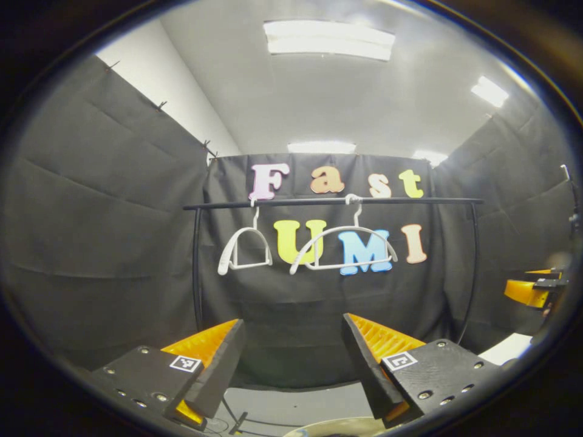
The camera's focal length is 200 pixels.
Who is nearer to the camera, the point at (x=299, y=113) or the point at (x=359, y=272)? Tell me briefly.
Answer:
The point at (x=359, y=272) is closer.
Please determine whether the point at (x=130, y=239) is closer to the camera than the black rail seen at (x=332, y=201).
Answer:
no
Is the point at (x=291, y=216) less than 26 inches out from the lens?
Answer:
no
